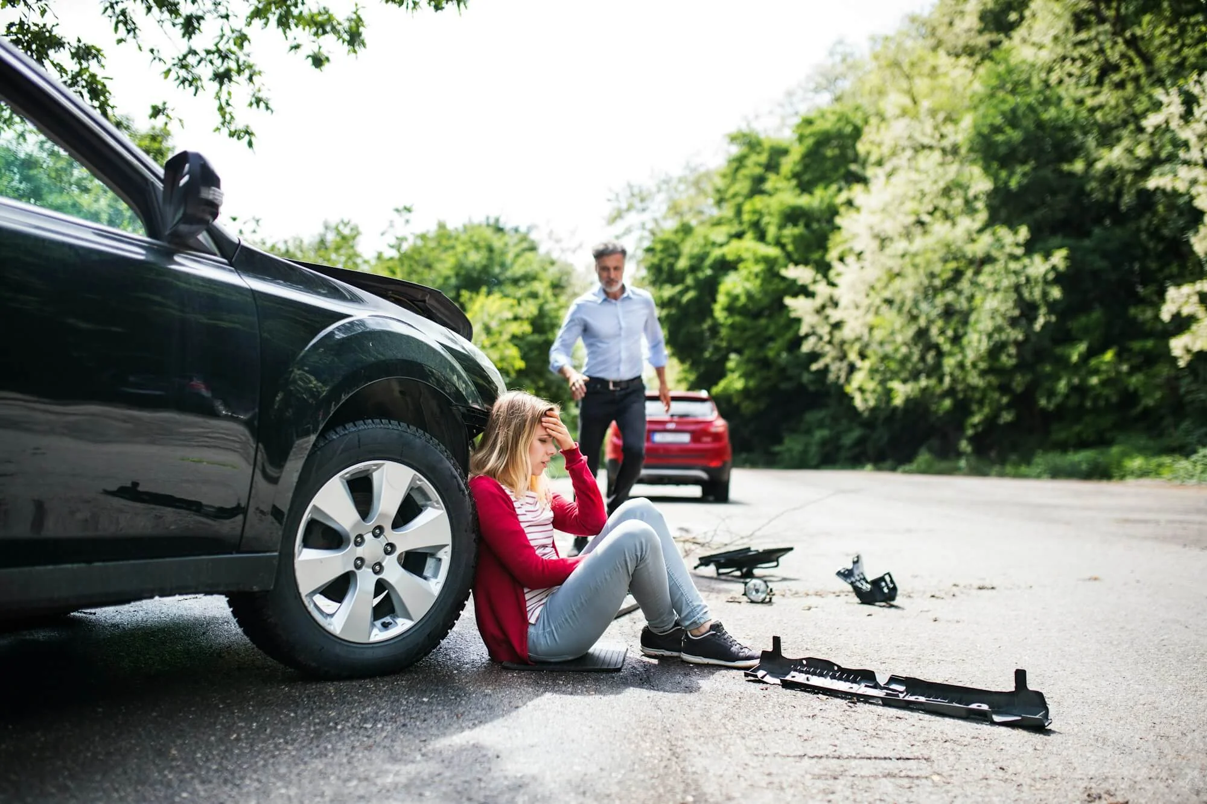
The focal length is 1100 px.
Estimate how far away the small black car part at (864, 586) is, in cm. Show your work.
Opposite edges: (854, 556), (894, 600)
Actual size: about 33.4 cm
Size in pixels = sqrt((894 - 854)^2 + (600 - 556)^2) = 59 px
Distance from the camera = focal length * actual size / size in pixels = 1100 * 33.4 / 59 = 622.7 cm
